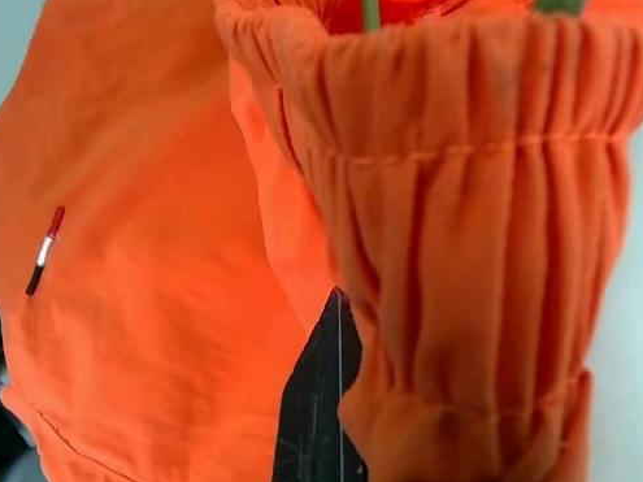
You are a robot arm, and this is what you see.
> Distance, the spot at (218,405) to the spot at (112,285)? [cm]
6.5 cm
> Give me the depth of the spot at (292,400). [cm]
About 7.6 cm from the camera.
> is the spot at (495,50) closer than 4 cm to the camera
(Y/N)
N
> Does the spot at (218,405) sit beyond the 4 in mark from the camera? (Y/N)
Y
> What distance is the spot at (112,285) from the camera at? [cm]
The camera is 21.0 cm from the spot at (112,285).
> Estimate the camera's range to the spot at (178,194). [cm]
The camera is 21.4 cm from the spot at (178,194).
